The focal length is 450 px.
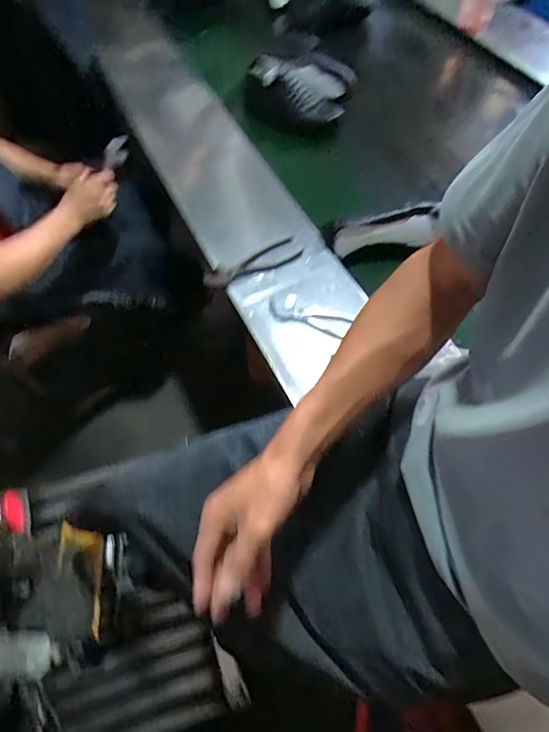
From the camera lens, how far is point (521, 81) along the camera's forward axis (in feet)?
5.261

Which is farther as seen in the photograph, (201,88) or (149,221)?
(201,88)

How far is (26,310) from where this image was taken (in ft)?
3.912

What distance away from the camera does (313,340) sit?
89.7 centimetres

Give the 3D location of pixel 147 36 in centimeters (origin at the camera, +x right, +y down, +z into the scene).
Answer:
(-34.7, -90.3, 122.2)

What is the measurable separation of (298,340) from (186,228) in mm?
585

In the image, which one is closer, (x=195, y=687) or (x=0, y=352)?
(x=195, y=687)

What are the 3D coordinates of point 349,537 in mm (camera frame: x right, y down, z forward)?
(87, 199, 518)

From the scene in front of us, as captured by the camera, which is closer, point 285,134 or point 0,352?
point 285,134

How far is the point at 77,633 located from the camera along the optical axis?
91.6 cm

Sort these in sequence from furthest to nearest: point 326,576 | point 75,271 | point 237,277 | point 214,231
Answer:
point 214,231
point 75,271
point 237,277
point 326,576

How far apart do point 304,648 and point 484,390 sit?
0.360 meters

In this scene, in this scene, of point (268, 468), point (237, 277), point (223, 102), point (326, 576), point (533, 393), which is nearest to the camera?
point (533, 393)

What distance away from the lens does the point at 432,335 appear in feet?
1.432

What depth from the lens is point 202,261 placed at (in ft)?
4.528

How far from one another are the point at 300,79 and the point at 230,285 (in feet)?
2.264

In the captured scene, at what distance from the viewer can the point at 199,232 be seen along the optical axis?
130.3 cm

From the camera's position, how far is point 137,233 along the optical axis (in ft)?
3.685

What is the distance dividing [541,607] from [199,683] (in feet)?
2.874

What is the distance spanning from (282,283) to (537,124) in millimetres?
575

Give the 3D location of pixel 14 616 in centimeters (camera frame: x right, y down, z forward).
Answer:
(-50.2, 48.4, 86.2)

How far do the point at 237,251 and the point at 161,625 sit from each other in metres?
1.038

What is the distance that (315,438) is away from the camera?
41.8cm
